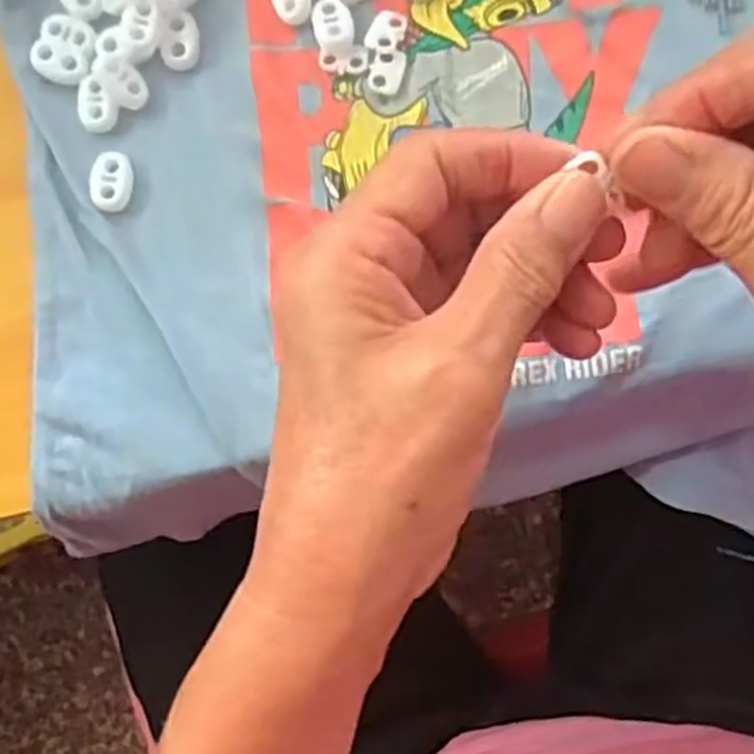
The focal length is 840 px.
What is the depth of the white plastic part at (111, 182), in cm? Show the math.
Opposite edges: (112, 150), (112, 214)
True size ≈ 2.4 cm
Apparent size = 214 - 150 = 64 px
Depth = focal length · true size / apparent size = 840 · 2.4 / 64 = 31.5 cm
